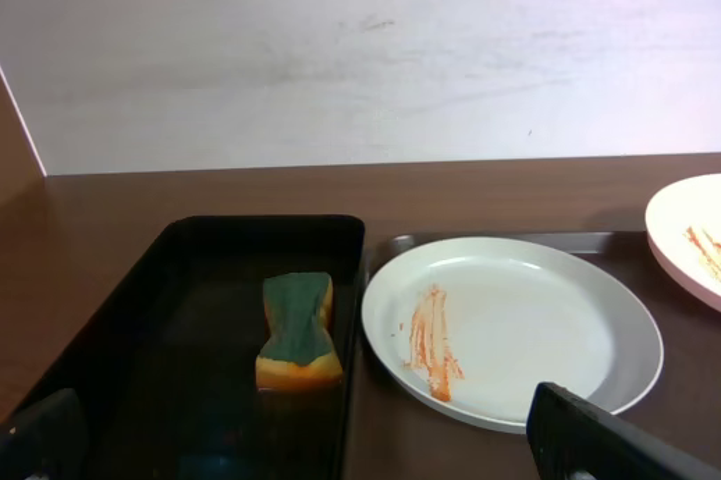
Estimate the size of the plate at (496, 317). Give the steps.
True size ≈ 18.1 cm
Edge pixels: (366, 335), (659, 335)
Size in pixels = 659 - 366 = 293 px
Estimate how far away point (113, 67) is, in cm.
59.5
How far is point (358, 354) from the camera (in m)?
0.31
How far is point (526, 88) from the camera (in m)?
0.53
